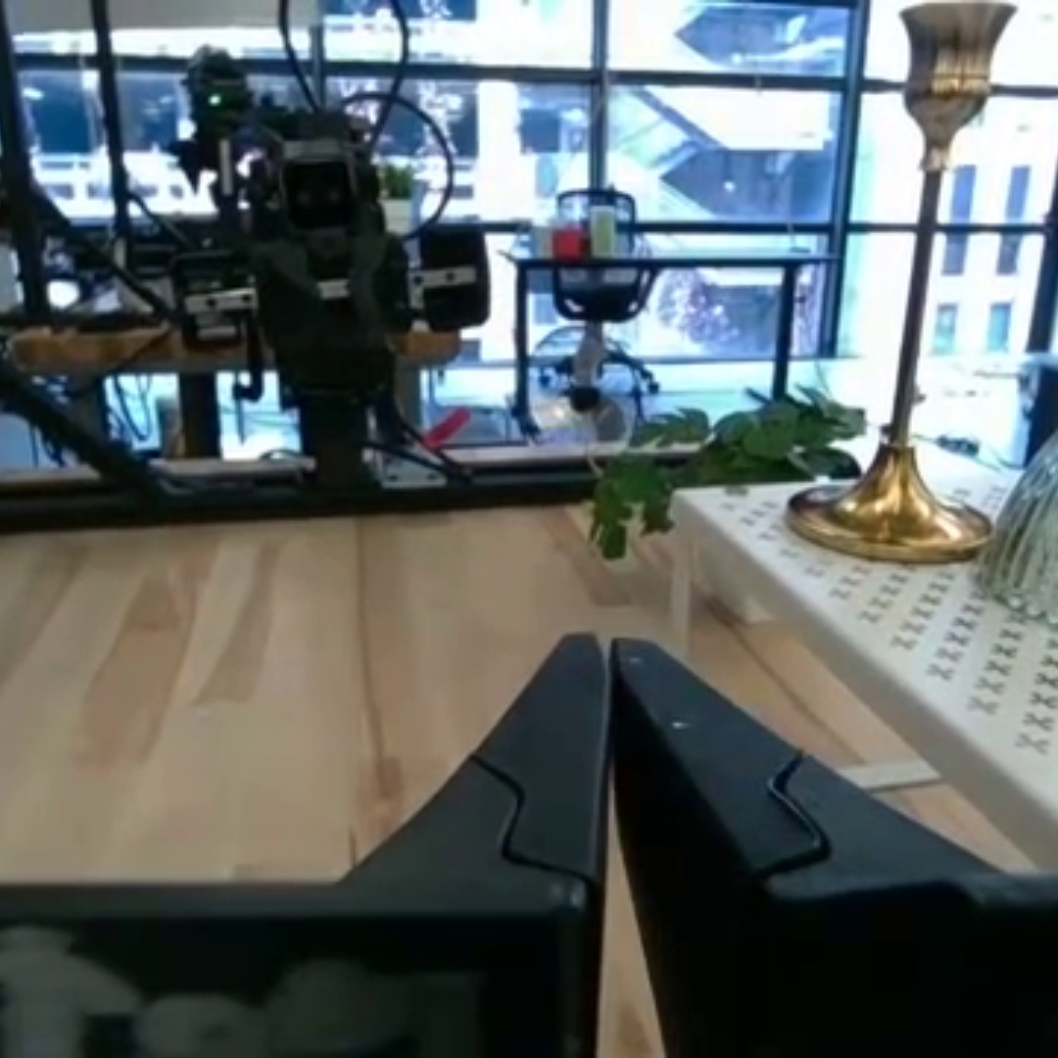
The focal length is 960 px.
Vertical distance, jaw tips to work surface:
19.3 centimeters
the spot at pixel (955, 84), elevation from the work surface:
27.2 centimeters
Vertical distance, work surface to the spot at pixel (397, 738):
0.0 centimeters
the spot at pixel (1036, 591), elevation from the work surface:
14.3 centimeters
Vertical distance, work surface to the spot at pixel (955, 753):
13.4 centimeters
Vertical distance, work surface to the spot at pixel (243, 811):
0.0 centimeters
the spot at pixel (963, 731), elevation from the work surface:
13.9 centimeters
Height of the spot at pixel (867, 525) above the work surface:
14.2 centimeters
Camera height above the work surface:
24.8 centimeters
